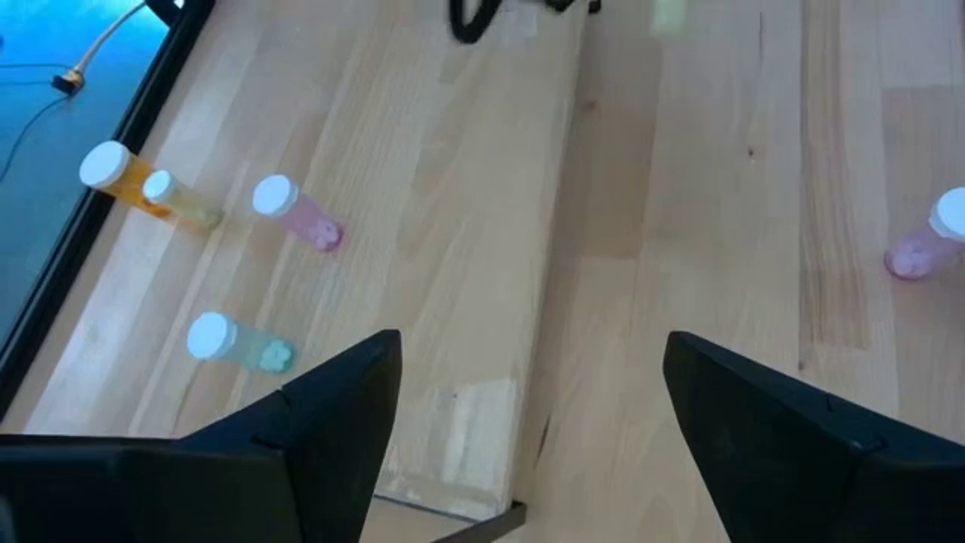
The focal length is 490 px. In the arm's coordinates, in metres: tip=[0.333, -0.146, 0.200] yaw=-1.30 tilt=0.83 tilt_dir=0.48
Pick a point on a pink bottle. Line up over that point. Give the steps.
Pink bottle: pixel (282, 204)
Spot straight below the gripper: (584, 457)
Offset right in the image ≈ -0.159 m
Offset up in the image ≈ 0.138 m
Image right, in the arm's axes = (cos(yaw), sin(yaw)) = (cos(-1.30), sin(-1.30)) = (0.267, -0.964)
Image up, in the arm's axes = (-sin(yaw), cos(yaw)) = (0.964, 0.267)
Move = offset right · image right + offset up · image up = -0.159 · (0.267, -0.964) + 0.138 · (0.964, 0.267) = (0.091, 0.190) m
Goal = tip + move = (0.333, -0.146) + (0.091, 0.190) = (0.424, 0.044) m
Length of the move = √(0.091² + 0.190²) = 0.211 m
Lined up before the move (within 0.02 m)? 0.211 ≥ 0.02, so no
